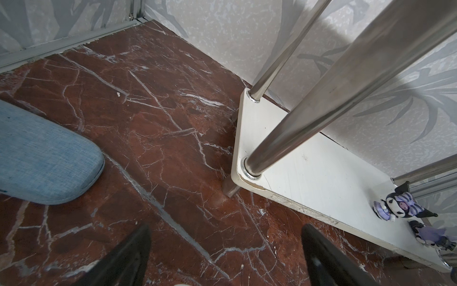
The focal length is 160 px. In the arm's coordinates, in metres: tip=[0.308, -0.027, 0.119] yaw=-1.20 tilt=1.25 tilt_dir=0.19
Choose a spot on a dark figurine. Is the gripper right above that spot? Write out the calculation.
Dark figurine: at (400, 206)
Spot straight below the gripper: (174, 263)
Error right in the picture: about 0.327 m
Error up in the picture: about 0.077 m
Picture right, in the arm's axes = (cos(yaw), sin(yaw)) = (cos(-1.20), sin(-1.20)) = (0.362, -0.932)
Picture up, in the arm's axes = (-sin(yaw), cos(yaw)) = (0.932, 0.362)
Move = error right * picture right + error up * picture up = 0.327 * (0.362, -0.932) + 0.077 * (0.932, 0.362) = (0.190, -0.277) m
New position = tip + move = (0.308, -0.027) + (0.190, -0.277) = (0.498, -0.304) m
Length of the move = sqrt(0.190^2 + (-0.277)^2) = 0.336 m
Lined up (within 0.02 m)? 0.336 >= 0.02, so no
